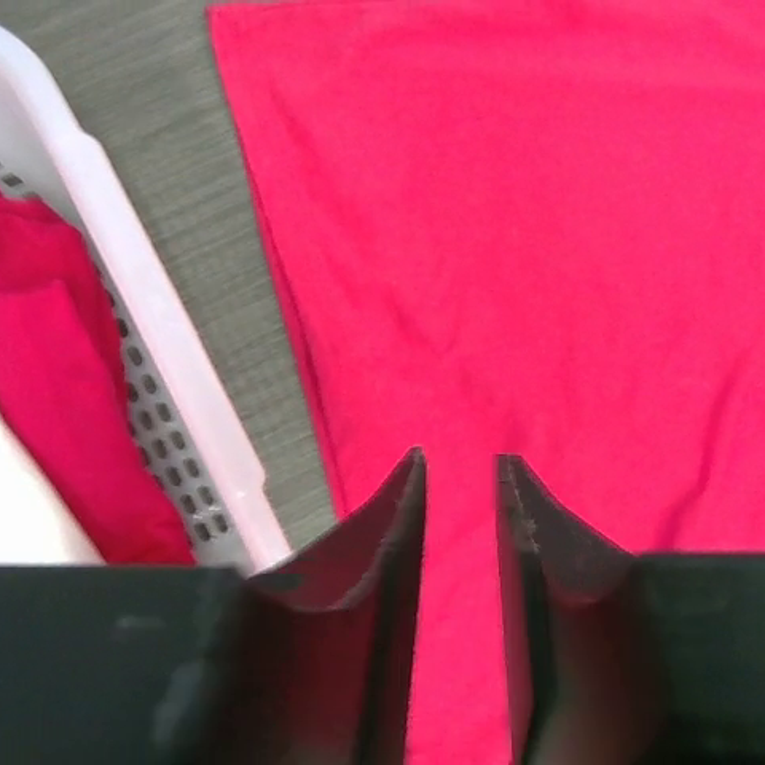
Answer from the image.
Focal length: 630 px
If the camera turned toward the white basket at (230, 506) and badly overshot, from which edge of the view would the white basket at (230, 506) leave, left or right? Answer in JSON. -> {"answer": "right"}
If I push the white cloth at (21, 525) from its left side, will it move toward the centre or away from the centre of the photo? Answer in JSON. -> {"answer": "toward the centre"}
